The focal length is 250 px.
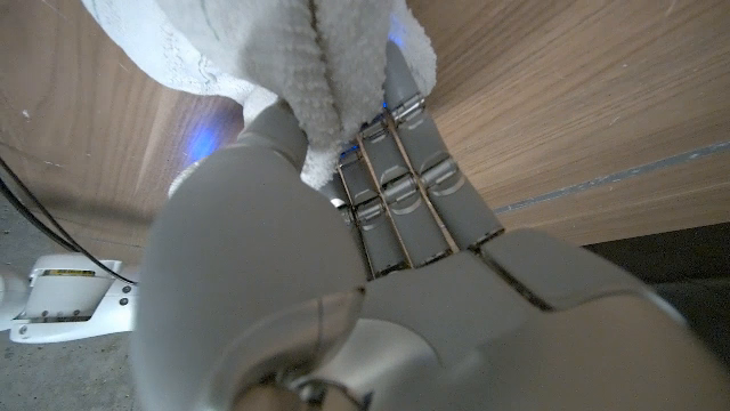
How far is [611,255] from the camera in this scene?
17.25 inches

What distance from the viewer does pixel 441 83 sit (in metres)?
0.17

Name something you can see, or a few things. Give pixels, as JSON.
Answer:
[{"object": "cloth", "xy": [295, 57]}]

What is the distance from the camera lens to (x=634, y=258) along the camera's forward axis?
41.4cm

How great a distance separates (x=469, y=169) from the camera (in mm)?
266
